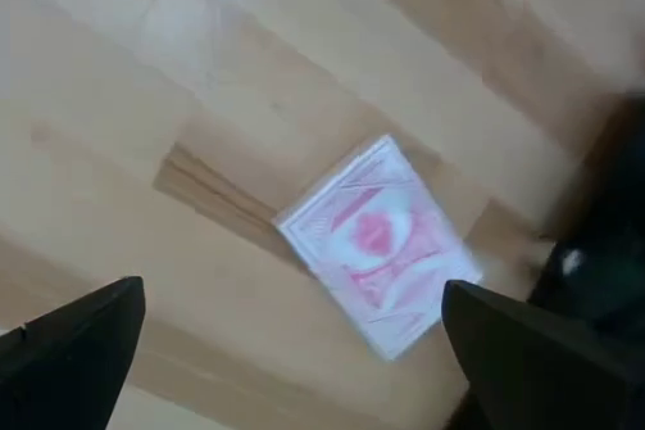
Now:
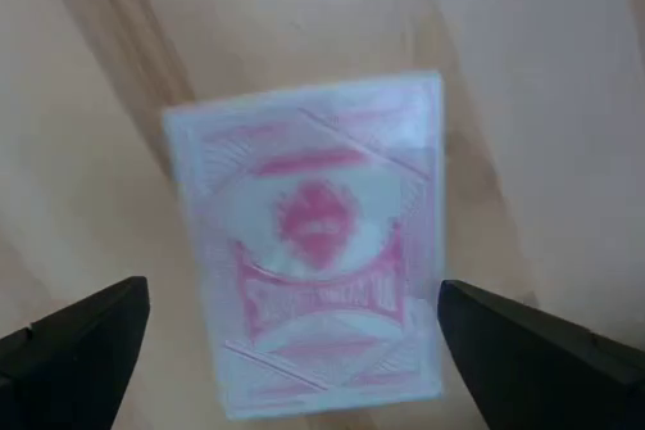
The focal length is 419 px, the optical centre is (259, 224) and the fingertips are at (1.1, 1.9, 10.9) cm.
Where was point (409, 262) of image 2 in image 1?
[428, 223]
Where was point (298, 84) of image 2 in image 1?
[322, 173]
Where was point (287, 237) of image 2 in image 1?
[364, 248]
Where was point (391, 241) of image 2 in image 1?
[413, 220]
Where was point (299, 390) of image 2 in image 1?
[415, 321]
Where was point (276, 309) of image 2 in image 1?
[381, 286]
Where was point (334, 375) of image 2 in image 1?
[426, 302]
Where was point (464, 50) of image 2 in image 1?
[389, 112]
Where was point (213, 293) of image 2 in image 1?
[346, 301]
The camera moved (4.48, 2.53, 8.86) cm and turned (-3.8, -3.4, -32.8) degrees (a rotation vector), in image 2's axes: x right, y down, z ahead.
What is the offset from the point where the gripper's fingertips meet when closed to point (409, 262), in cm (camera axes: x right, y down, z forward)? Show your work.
Match in image 1: (428, 223)
Lens distortion: small
Without the rotation = (428, 223) rotated by (3.8, 3.4, 32.8) degrees = (436, 297)
Parallax in y = 297 - 262 = 35 px
Pixels from centre = 297 - 224 = 73 px
Depth = (focal length * move down - pixels from centre * move ahead) / parallax = (419 * 2.53 - 73 * 8.86) / 35 = (1060.07 - 646.78) / 35 = 413.29 / 35 = 11.8 cm
Right of the camera = (x - centre x) * depth / focal length = (409 - 259) * 11.8 / 419 = 4.2 cm
Down from the camera = (y - centre y) * depth / focal length = (262 - 224) * 11.8 / 419 = 1.1 cm
From the fingertips = (right, down, depth) - fingertips = (4.2, 1.1, 11.8) - (1.1, 1.9, 10.9) = (3.1, -0.8, 0.9) cm
Between the fingers? maybe
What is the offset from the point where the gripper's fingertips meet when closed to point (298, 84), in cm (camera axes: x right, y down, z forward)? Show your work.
Match in image 1: (322, 173)
Lens distortion: small
Without the rotation = (322, 173) rotated by (3.8, 3.4, 32.8) degrees = (373, 196)
Parallax in y = 196 - 84 = 112 px
Pixels from centre = 196 - 224 = -28 px
Depth = (focal length * move down - pixels from centre * move ahead) / parallax = (419 * 2.53 - (-28) * 8.86) / 112 = (1060.07 - (-248.08)) / 112 = 1308.15 / 112 = 11.7 cm
Right of the camera = (x - centre x) * depth / focal length = (298 - 259) * 11.7 / 419 = 1.1 cm
Down from the camera = (y - centre y) * depth / focal length = (84 - 224) * 11.7 / 419 = -3.9 cm
From the fingertips = (right, down, depth) - fingertips = (1.1, -3.9, 11.7) - (1.1, 1.9, 10.9) = (0.0, -5.8, 0.8) cm
Between the fingers? no
